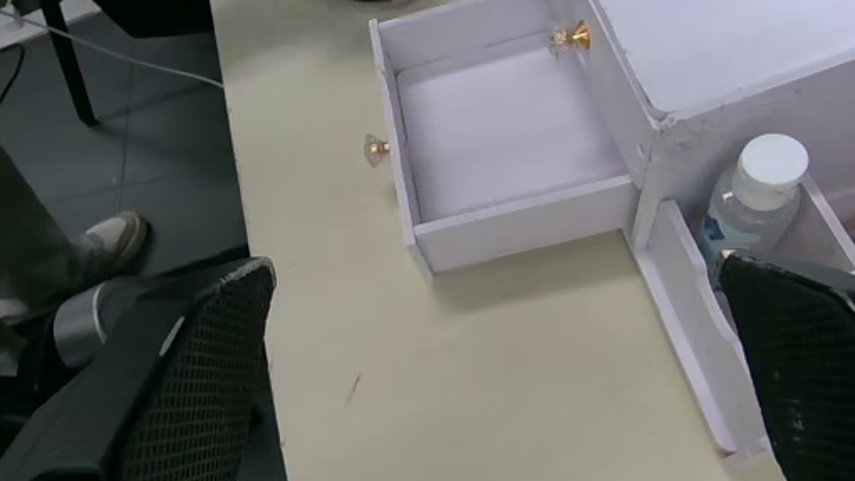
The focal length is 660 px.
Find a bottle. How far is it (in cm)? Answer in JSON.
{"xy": [753, 208], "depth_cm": 24.9}
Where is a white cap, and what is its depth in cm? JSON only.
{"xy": [772, 170], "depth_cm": 23.6}
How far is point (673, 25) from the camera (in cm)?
26.6
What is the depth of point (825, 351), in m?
0.076
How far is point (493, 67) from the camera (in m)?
0.403
